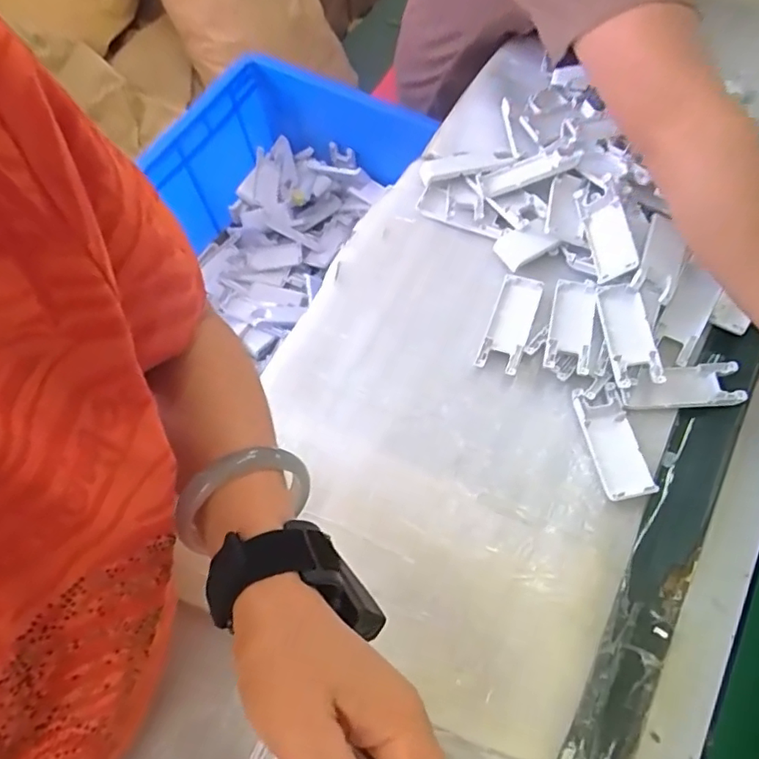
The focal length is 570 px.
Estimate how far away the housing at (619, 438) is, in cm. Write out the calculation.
Opposite edges: (580, 389), (628, 500)
Actual span ≈ 10.4 cm
Apparent span = sqrt((628 - 580)^2 + (500 - 389)^2) = 121 px
Depth = focal length * actual span / apparent span = 570 * 10.4 / 121 = 49.0 cm
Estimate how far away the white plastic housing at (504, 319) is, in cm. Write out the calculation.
Opposite edges: (538, 280), (505, 373)
Actual span ≈ 9.4 cm
Apparent span = sqrt((538 - 505)^2 + (373 - 280)^2) = 99 px
Depth = focal length * actual span / apparent span = 570 * 9.4 / 99 = 54.1 cm
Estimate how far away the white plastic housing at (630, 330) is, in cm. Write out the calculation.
Opposite edges: (605, 285), (631, 386)
Actual span ≈ 9.5 cm
Apparent span = sqrt((631 - 605)^2 + (386 - 285)^2) = 104 px
Depth = focal length * actual span / apparent span = 570 * 9.5 / 104 = 52.1 cm
